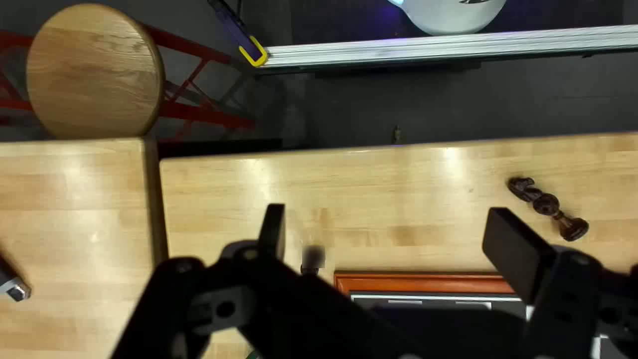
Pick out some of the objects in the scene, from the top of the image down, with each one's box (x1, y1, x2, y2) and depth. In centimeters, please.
round wooden stool: [27, 4, 164, 139], 90.9 cm
dark chess piece: [507, 178, 589, 241], 41.3 cm

